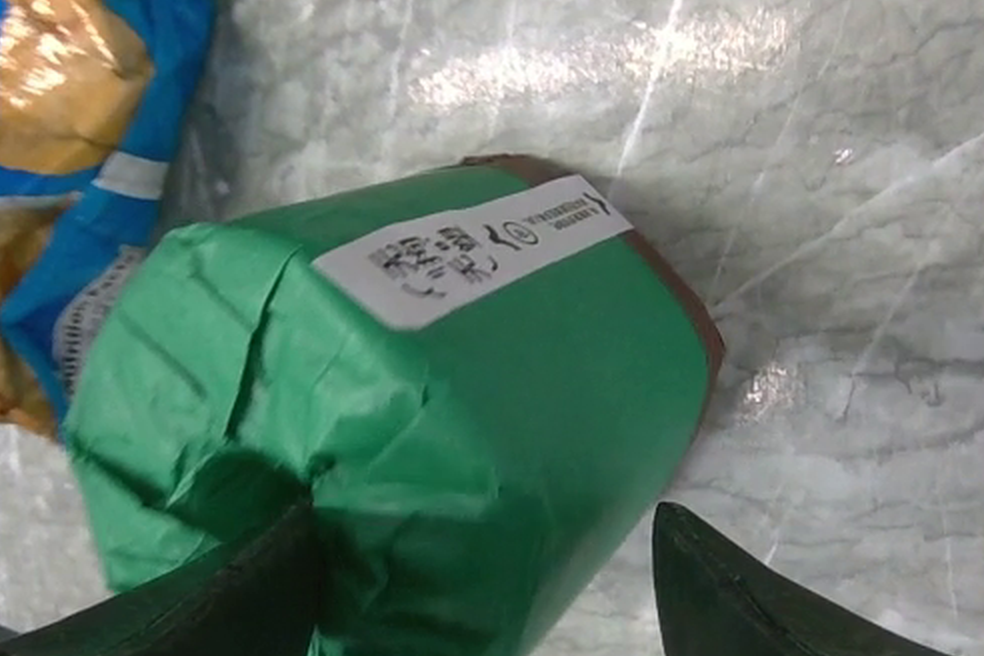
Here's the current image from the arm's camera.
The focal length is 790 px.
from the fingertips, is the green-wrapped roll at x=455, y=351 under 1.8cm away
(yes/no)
no
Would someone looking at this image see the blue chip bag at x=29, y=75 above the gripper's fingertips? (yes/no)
yes
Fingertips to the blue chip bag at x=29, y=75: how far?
8.0in
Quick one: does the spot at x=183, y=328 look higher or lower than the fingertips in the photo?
higher
